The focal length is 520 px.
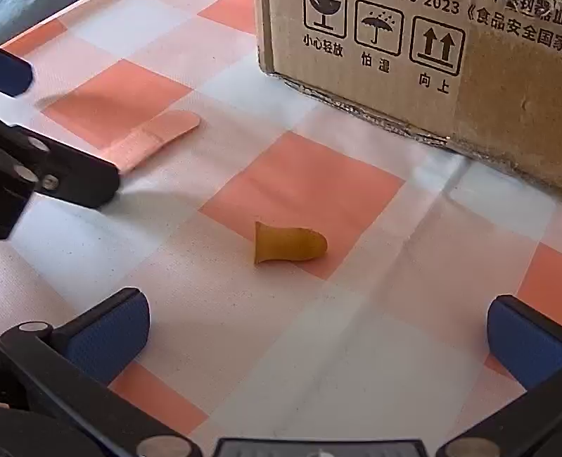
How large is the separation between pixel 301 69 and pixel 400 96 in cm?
4.9

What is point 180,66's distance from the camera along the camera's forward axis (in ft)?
0.84

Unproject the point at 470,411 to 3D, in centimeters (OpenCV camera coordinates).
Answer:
(5.1, 5.2, 13.2)

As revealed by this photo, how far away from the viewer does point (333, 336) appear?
0.496 feet

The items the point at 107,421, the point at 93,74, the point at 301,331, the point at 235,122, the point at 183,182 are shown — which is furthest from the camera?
the point at 93,74

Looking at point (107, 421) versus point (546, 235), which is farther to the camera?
point (546, 235)

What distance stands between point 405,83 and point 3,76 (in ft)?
0.61

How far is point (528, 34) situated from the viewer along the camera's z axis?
150 mm

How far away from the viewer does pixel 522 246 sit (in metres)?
0.17

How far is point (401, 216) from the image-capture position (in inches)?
7.17

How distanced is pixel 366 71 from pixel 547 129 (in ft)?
0.25

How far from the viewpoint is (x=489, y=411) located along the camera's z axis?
0.13 meters

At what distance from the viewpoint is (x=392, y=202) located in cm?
18.7

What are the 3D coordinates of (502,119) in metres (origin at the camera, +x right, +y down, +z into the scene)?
(0.081, -0.039, 0.177)

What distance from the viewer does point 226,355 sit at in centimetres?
14.9

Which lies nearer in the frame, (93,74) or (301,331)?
(301,331)

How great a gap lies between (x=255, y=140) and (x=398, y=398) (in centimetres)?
12.1

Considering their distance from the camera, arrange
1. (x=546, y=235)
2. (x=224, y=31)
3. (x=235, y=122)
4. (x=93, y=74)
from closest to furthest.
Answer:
(x=546, y=235) → (x=235, y=122) → (x=93, y=74) → (x=224, y=31)

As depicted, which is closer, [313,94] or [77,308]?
[77,308]

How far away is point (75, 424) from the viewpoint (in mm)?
66

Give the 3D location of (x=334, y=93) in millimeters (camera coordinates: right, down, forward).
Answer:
(23, -58, 222)

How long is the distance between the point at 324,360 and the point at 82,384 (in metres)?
0.08

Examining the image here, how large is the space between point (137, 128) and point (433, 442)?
17.1 centimetres
